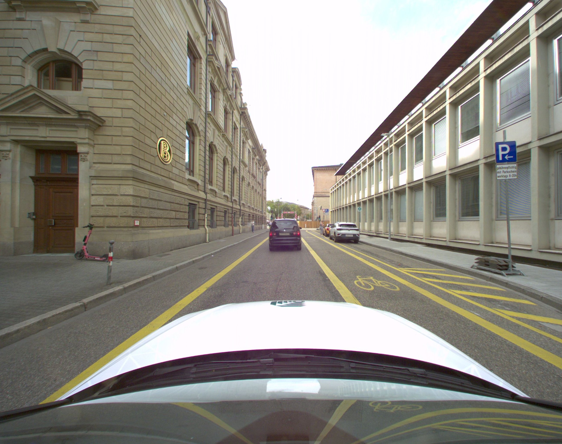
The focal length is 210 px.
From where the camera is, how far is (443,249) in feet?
35.9

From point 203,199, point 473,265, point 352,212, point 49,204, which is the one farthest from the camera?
point 352,212

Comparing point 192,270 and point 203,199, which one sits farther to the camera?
point 203,199

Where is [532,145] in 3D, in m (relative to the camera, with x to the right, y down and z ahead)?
(8.52, -2.56, 7.24)

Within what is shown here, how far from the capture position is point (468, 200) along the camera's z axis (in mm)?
10950

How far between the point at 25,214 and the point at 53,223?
770 millimetres

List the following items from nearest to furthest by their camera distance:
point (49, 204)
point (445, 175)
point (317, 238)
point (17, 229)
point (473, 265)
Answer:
1. point (473, 265)
2. point (17, 229)
3. point (49, 204)
4. point (445, 175)
5. point (317, 238)

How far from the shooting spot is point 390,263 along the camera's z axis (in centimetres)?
796

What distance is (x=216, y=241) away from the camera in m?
15.8

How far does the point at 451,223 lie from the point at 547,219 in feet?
13.0

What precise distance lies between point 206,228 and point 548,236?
1616 cm

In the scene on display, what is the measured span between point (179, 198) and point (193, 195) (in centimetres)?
158

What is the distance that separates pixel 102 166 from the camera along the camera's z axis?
7.78m

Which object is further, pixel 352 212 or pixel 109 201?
pixel 352 212

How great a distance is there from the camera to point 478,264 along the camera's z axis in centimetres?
670

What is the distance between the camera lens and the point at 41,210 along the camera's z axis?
318 inches

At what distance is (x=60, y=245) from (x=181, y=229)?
447 centimetres

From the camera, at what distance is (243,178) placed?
94.0 feet

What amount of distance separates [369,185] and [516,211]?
15.0m

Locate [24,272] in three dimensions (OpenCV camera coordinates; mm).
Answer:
(-6735, 1329, 5435)

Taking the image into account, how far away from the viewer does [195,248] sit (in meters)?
11.4

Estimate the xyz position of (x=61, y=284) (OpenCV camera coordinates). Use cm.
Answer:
(-503, 141, 474)

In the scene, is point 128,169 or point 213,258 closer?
point 128,169
